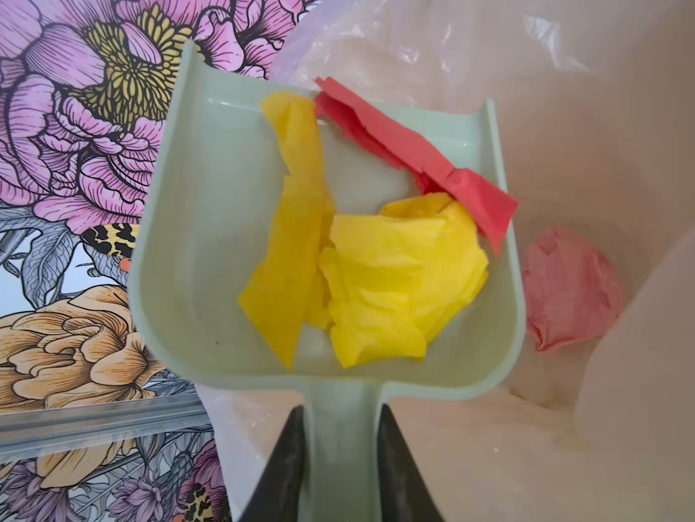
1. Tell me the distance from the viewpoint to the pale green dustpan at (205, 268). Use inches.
It's about 5 inches away.
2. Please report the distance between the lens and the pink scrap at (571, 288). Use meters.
About 0.26 meters from the camera.
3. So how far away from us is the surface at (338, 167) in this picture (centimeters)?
The depth is 14 centimeters.
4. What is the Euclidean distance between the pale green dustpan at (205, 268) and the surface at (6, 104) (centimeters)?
24 centimeters or so.
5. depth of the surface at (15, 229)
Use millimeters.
Close to 270 millimeters.
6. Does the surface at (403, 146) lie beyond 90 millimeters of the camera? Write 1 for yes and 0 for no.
1
